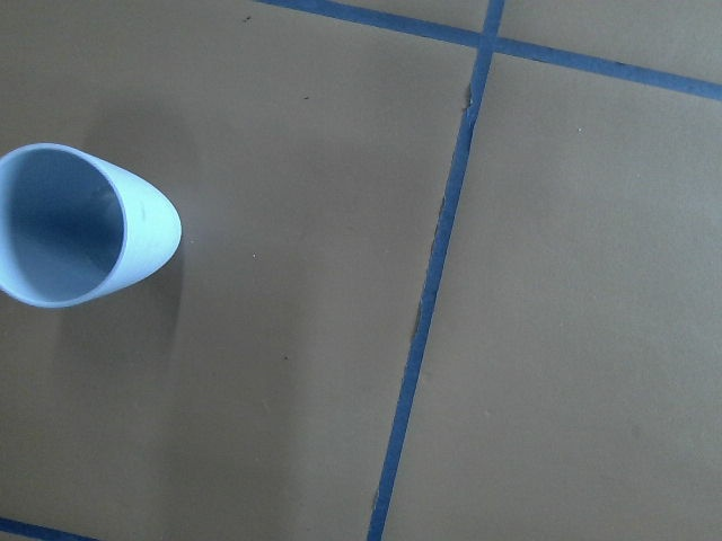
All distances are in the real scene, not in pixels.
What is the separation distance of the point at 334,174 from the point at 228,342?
0.446ft

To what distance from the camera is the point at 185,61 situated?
347mm

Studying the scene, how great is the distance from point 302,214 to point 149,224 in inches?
4.13

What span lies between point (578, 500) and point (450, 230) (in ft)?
0.685

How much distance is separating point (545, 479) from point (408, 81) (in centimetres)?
28.8

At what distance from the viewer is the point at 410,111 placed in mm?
347

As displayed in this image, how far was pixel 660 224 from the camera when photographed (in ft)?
1.145

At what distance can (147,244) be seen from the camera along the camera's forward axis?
28.0 centimetres

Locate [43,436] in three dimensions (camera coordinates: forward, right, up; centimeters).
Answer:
(36.6, -22.4, -11.8)

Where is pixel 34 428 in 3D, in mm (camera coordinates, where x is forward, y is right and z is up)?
(365, -231, -113)

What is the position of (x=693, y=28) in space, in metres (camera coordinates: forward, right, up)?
(0.340, 0.217, 0.158)

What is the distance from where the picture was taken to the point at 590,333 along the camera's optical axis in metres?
0.355

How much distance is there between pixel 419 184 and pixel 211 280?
0.155 m

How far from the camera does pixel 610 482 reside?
1.186 feet

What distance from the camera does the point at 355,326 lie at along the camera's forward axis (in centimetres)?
35.7

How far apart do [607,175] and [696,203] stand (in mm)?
63

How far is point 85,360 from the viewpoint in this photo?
36.2 centimetres

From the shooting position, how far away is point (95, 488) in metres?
0.368
